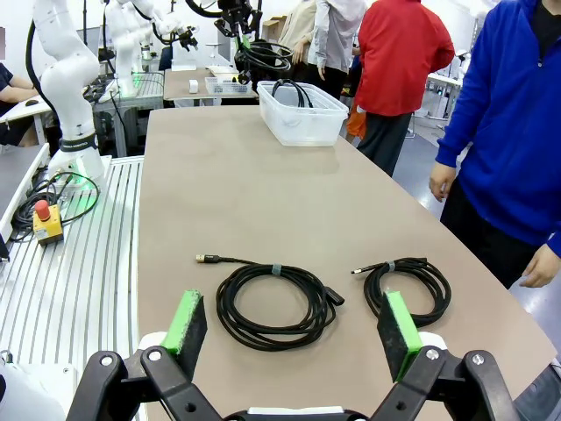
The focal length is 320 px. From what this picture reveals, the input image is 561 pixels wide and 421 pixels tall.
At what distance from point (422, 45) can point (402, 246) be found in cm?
146.2

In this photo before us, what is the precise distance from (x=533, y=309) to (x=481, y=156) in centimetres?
163.5

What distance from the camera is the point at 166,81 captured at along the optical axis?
7.153ft

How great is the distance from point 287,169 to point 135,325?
48.2 centimetres

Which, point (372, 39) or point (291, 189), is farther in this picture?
point (372, 39)

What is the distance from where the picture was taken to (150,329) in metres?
0.360

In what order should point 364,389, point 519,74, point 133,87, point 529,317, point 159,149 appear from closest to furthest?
1. point 364,389
2. point 529,317
3. point 519,74
4. point 159,149
5. point 133,87

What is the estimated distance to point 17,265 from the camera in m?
0.570

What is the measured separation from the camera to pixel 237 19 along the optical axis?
70.5cm

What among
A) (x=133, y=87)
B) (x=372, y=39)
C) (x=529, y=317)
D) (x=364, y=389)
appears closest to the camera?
(x=364, y=389)

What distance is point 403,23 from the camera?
140.0 cm

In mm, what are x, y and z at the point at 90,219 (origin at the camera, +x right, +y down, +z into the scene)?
(-516, 7, 746)

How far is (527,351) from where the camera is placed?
35.8 centimetres

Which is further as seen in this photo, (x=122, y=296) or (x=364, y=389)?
(x=122, y=296)

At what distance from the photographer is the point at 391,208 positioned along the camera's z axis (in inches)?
25.76

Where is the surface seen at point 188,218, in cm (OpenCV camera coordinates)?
(-16.9, 0.3, 55.6)

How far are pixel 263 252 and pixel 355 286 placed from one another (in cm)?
15.4

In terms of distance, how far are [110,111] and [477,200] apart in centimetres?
201.3

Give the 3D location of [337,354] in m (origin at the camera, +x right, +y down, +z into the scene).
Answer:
(0.067, 0.169, 0.362)

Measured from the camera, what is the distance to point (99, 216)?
763mm

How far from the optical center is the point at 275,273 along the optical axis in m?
0.458

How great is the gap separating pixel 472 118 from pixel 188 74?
2.328m

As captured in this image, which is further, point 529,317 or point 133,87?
point 133,87
